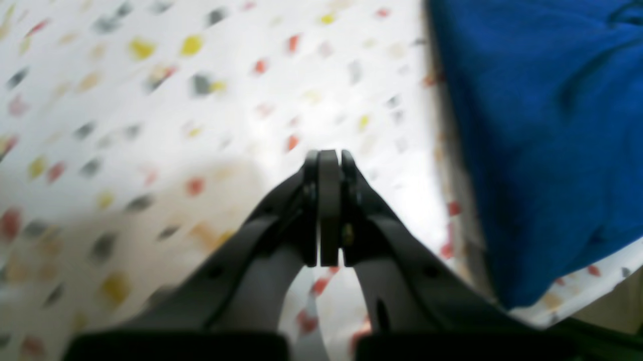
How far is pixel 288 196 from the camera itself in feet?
0.307

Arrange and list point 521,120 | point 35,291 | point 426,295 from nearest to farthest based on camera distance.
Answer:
1. point 426,295
2. point 35,291
3. point 521,120

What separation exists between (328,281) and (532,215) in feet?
0.398

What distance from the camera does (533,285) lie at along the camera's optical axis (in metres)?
0.149

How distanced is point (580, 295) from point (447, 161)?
119mm

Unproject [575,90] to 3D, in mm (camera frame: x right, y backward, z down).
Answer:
(159, -172, -60)

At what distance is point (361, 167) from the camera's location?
0.536ft

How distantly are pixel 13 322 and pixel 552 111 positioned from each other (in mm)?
309

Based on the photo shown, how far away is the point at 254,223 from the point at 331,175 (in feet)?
0.110

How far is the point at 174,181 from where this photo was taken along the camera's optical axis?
14.4 centimetres

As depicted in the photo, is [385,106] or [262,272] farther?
[385,106]

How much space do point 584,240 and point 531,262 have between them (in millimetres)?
39

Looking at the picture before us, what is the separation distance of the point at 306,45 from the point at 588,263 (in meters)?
0.219

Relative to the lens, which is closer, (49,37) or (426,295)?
(426,295)

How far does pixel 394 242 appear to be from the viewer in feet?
0.239

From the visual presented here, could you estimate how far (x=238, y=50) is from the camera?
15.7cm

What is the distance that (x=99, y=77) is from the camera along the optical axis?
142mm

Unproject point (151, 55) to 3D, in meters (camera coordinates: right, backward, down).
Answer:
(-0.095, -0.148, -0.070)

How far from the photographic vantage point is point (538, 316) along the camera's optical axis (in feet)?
0.539

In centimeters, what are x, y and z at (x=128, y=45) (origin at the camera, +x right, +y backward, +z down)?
(-10.7, -14.6, -7.5)

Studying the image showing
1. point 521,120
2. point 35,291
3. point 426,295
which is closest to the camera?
point 426,295

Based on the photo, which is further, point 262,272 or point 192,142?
point 192,142

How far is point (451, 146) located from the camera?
174 mm
